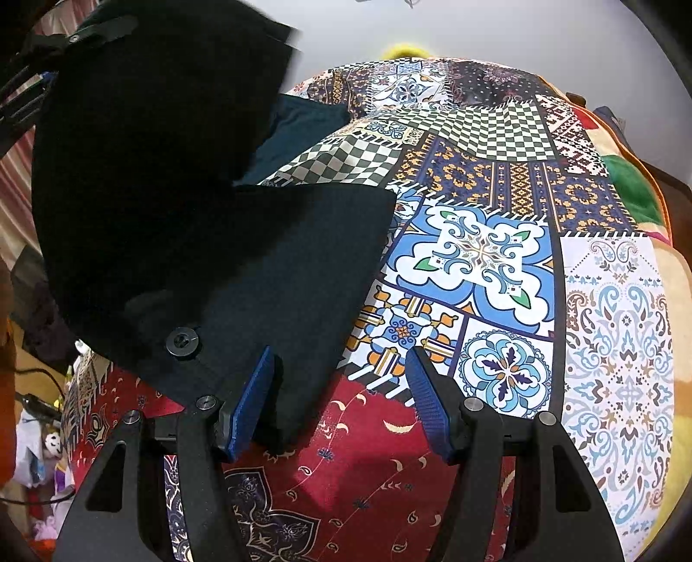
In terms of distance to the camera, between the spot at <437, 196> and the spot at <354, 67> the larger belongs to the spot at <354, 67>.
Of the pair the spot at <482, 275> and the spot at <557, 358>, the one farther out is the spot at <482, 275>.
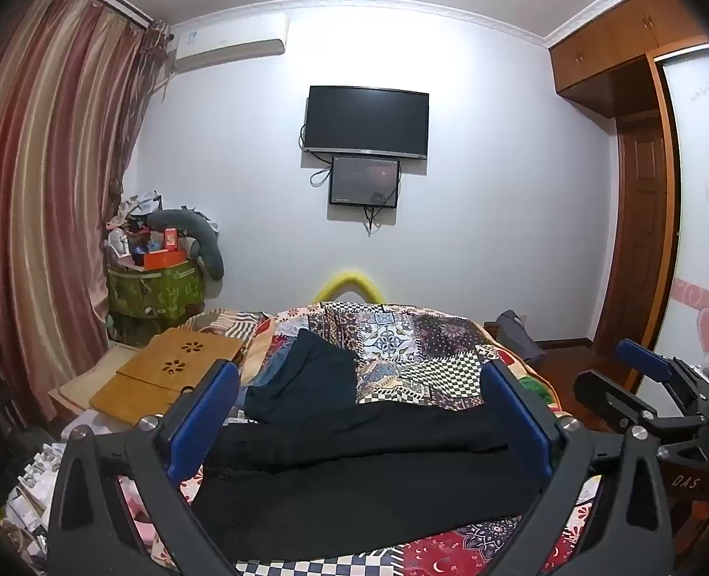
In terms of distance to the camera, between the spot at <376, 195> and the spot at <223, 481> the larger belongs to the spot at <376, 195>.
